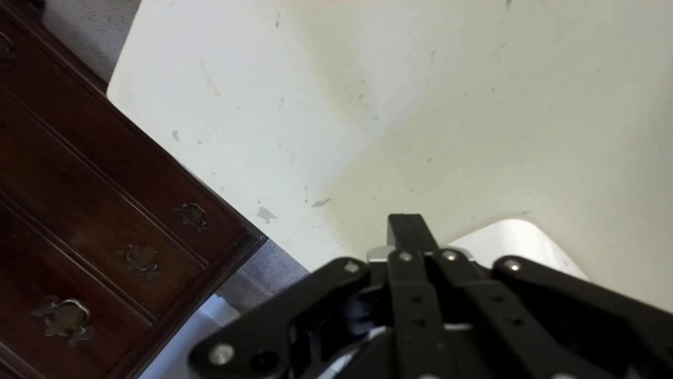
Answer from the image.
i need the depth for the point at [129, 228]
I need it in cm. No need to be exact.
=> 80 centimetres
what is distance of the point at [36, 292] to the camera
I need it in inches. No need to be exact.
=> 25 inches
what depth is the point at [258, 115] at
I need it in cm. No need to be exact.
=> 20 centimetres
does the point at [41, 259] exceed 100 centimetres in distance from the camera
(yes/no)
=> no
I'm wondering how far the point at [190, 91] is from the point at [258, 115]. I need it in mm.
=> 39 millimetres
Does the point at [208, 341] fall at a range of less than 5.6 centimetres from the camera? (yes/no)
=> no
